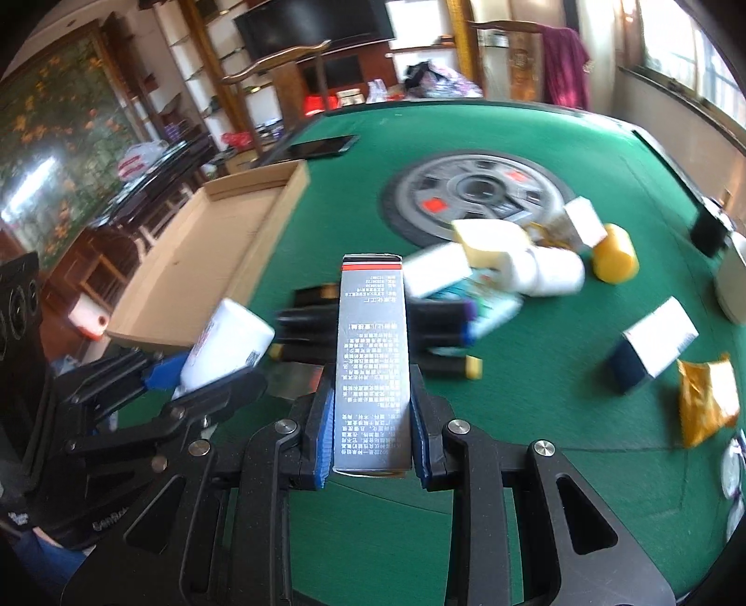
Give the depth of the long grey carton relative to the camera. ~4.0 inches
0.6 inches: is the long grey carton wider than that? yep
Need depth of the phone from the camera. ~18.1 inches
